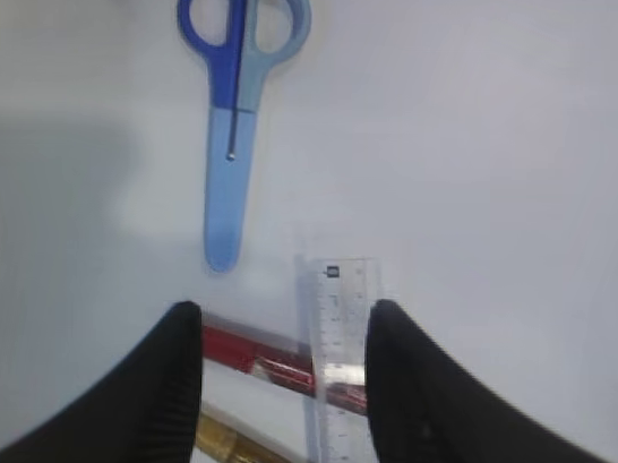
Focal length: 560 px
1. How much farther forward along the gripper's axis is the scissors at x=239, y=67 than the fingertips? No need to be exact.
roughly 13 cm
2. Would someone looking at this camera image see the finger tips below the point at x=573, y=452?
no
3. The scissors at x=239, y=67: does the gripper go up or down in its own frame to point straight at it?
up
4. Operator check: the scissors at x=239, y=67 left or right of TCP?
left
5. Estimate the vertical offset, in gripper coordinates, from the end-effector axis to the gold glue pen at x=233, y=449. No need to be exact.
down: 12 cm
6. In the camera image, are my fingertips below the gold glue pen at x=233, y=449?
no
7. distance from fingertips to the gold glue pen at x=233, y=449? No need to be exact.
roughly 15 cm
